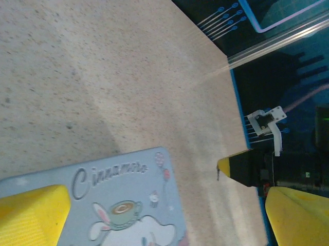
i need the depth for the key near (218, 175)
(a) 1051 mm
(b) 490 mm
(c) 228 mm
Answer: b
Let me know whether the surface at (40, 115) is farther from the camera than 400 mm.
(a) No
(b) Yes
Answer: a
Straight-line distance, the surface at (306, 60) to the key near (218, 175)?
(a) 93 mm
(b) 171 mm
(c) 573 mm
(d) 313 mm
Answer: c
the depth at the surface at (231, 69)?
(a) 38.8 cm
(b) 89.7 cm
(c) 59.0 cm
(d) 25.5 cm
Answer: b
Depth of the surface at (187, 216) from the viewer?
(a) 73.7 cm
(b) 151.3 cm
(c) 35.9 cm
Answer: c
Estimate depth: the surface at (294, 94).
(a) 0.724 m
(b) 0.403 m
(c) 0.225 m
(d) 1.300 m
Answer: a
